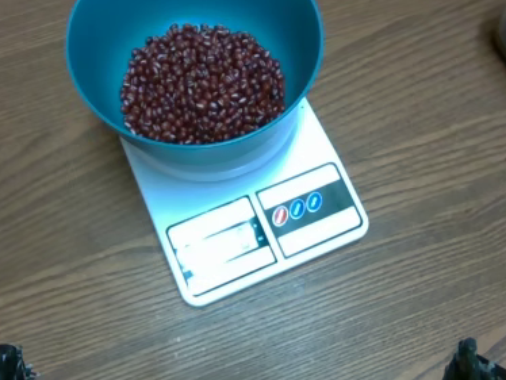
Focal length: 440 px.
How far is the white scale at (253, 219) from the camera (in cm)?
33.7
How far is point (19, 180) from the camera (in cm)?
35.8
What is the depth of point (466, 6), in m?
0.43
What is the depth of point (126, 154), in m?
0.34
